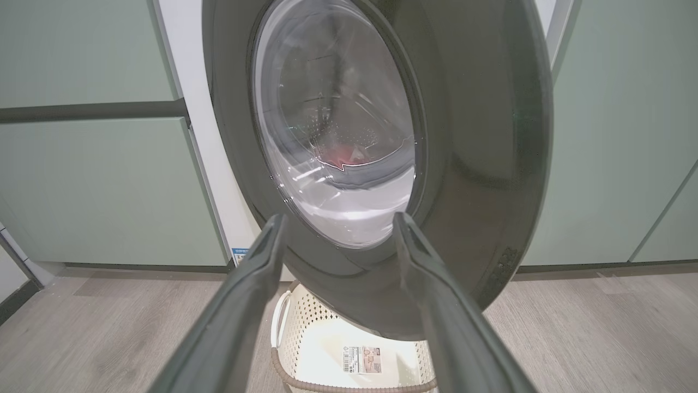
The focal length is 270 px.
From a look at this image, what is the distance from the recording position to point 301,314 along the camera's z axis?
587 mm

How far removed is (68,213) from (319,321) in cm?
65.1

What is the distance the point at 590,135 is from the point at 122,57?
2.764 feet

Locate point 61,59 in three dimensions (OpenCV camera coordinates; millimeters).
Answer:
(-479, -217, 421)

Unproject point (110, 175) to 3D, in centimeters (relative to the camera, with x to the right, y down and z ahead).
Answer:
(-49.9, -2.7, 54.9)

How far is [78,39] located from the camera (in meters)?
0.404

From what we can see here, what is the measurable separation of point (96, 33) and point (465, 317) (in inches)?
23.94

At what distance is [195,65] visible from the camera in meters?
0.427

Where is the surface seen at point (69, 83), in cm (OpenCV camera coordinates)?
(-48.5, -18.4, 44.3)

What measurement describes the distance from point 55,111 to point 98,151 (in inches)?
4.01

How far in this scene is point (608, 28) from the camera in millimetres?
401

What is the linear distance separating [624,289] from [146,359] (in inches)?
49.08

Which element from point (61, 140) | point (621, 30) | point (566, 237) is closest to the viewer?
point (621, 30)

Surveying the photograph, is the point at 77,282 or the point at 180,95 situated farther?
the point at 77,282

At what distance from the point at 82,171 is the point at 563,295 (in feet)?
3.949

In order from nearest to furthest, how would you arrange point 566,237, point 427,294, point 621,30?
1. point 427,294
2. point 621,30
3. point 566,237

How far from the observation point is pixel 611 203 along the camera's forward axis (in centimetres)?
58.2

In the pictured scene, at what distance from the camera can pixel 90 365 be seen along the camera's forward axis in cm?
56.7

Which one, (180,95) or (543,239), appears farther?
(543,239)

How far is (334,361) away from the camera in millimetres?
557

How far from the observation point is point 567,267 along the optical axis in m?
0.720

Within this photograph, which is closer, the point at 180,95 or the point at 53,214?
the point at 180,95

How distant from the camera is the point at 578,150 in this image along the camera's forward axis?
512mm
